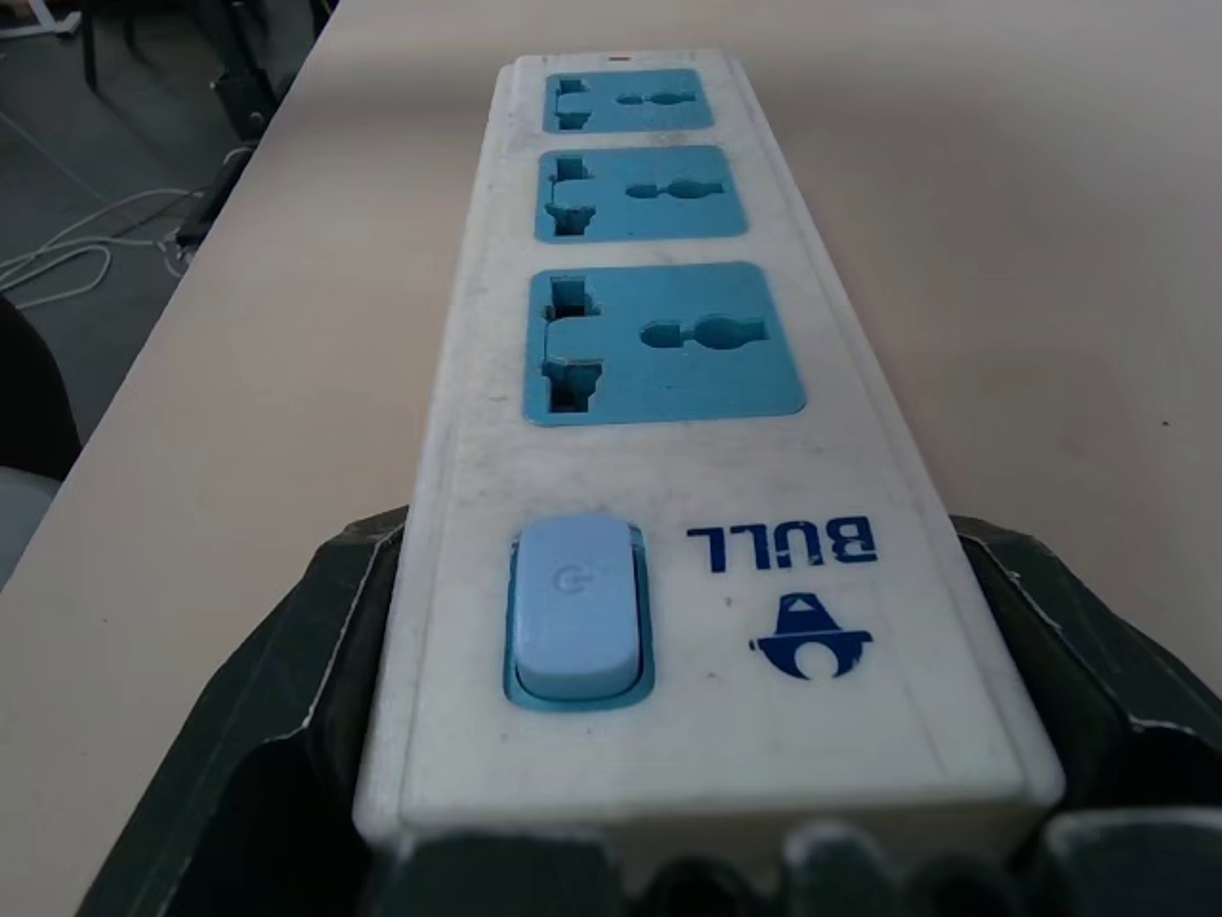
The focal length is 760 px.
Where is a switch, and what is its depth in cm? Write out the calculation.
Location: (571, 610)
Opposite edges: (576, 514), (576, 700)
Apparent size = 700 − 514 = 186 px
True size ≈ 1.7 cm
Depth = focal length × true size / apparent size = 760 × 1.7 / 186 = 6.9 cm
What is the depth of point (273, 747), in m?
0.06
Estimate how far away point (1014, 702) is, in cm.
6.2
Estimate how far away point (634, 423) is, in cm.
8.3
